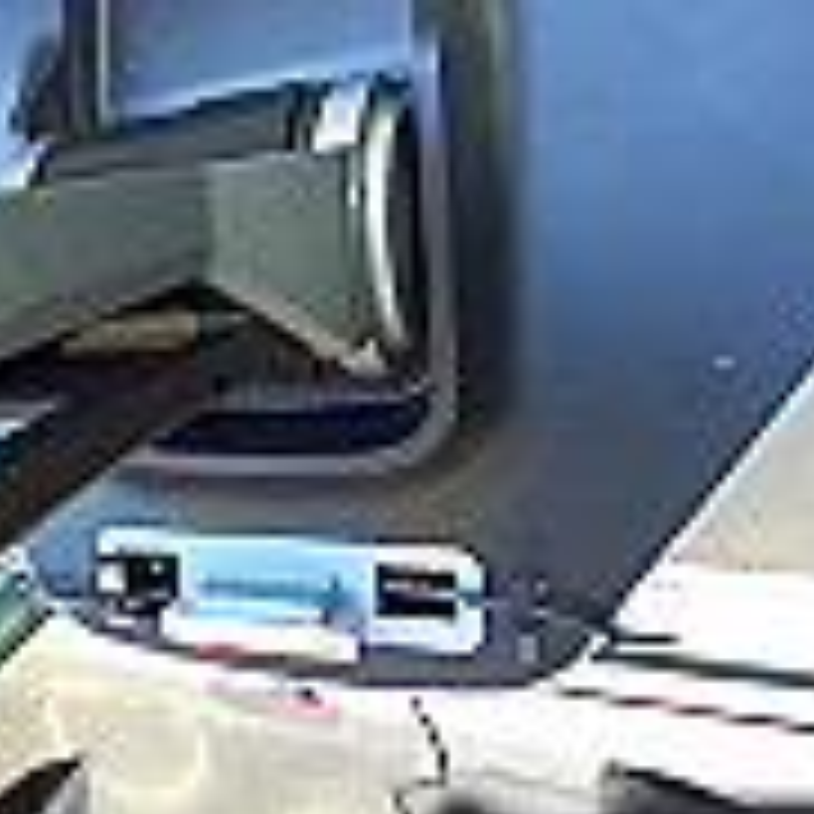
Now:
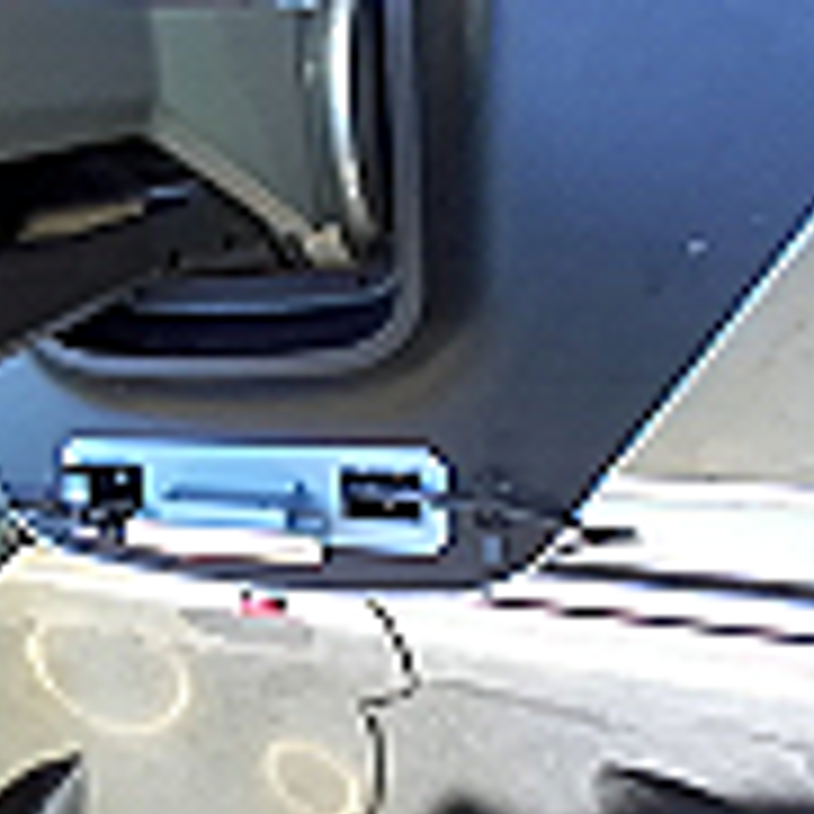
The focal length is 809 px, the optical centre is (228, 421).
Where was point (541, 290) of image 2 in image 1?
[573, 400]
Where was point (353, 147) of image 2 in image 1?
[389, 265]
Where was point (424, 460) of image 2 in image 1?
[459, 559]
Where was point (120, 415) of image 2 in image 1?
[154, 506]
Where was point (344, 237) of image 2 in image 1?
[380, 350]
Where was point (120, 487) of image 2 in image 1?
[156, 576]
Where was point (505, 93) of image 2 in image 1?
[536, 214]
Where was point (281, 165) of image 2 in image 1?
[322, 291]
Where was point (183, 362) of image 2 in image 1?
[221, 458]
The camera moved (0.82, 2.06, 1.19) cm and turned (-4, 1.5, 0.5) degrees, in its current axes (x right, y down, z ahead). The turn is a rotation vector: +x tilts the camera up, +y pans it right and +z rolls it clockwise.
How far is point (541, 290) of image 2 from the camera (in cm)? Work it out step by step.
Match in image 1: (573, 400)
Lens distortion: small
With the camera's turn undone = (573, 400) rotated by (4, -1.5, -0.5) degrees = (549, 341)
Shift in y = 341 - 290 = 51 px
Pixels from centre = 341 - 421 = -80 px
Depth = (focal length * move down - pixels from centre * move ahead) / shift = (809 * 2.06 - (-80) * 1.19) / 51 = (1666.54 - (-95.2)) / 51 = 1761.74 / 51 = 34.5 cm
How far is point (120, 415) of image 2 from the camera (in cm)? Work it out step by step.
Match in image 1: (154, 506)
Lens distortion: small
With the camera's turn undone = (154, 506) rotated by (4, -1.5, -0.5) degrees = (133, 450)
Shift in y = 450 - 415 = 35 px
Pixels from centre = 450 - 421 = 29 px
Depth = (focal length * move down - pixels from centre * move ahead) / shift = (809 * 2.06 - 29 * 1.19) / 35 = (1666.54 - 34.51) / 35 = 1632.03 / 35 = 46.6 cm
